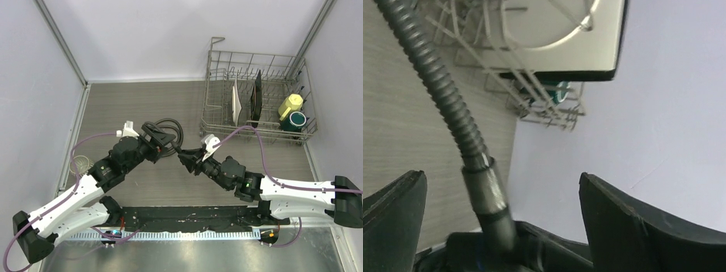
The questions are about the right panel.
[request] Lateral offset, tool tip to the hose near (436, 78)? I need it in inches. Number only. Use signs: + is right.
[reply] -1.1
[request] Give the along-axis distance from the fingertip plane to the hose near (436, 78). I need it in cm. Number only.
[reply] 2.2
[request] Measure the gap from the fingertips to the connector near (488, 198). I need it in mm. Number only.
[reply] 17
